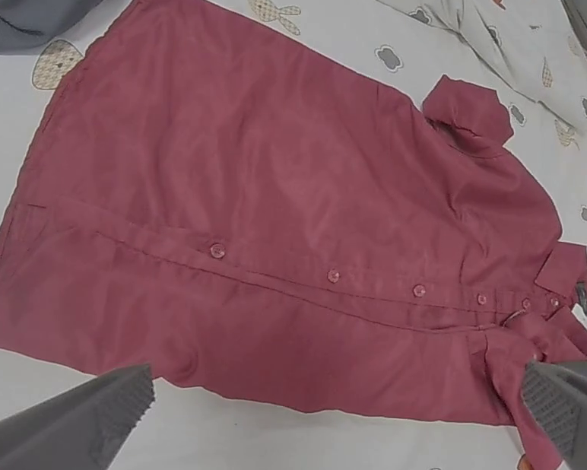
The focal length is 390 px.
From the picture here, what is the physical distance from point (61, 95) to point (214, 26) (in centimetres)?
16.8

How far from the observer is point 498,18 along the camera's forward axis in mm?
576

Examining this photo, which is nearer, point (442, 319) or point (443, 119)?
point (442, 319)

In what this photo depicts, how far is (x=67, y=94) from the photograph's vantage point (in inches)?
12.00

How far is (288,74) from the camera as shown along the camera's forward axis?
1.286ft

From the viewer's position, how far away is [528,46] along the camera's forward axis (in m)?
0.589

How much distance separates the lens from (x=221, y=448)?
0.277 m

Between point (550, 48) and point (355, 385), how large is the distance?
0.752 metres

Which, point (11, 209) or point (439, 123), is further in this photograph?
point (439, 123)

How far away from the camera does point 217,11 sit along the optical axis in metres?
0.371

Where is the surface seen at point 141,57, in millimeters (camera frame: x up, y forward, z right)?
(163, 339, -147)

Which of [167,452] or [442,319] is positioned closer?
[167,452]

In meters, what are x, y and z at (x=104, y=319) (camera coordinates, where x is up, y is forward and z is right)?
(-0.061, 0.269, -0.134)

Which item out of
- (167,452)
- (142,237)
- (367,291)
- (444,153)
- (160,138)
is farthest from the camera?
(444,153)

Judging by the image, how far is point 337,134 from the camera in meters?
0.396

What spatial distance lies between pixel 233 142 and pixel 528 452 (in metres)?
0.450

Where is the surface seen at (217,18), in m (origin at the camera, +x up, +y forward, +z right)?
(0.223, 0.372, -0.084)

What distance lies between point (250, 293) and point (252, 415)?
0.311 feet

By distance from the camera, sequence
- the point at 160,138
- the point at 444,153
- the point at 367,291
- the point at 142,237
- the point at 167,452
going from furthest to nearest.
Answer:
the point at 444,153, the point at 367,291, the point at 160,138, the point at 142,237, the point at 167,452

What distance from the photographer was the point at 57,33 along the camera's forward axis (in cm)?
29.7

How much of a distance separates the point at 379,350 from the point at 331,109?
0.809 ft

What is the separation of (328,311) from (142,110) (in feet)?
0.786

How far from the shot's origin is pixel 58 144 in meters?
0.291
